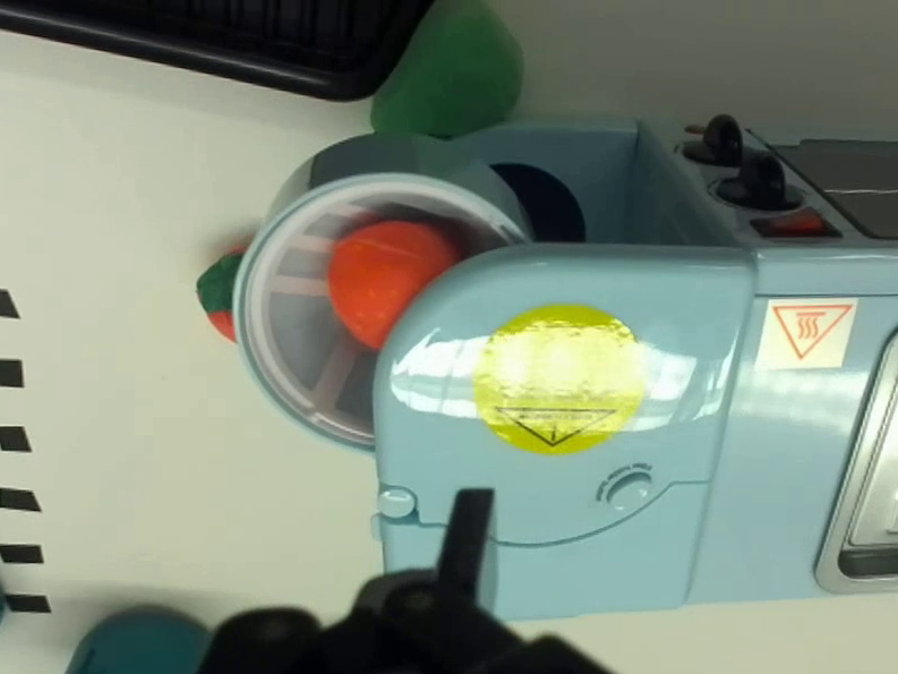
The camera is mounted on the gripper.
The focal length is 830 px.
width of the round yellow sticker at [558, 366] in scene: 6.4 centimeters
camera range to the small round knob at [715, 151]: 38.6 centimeters
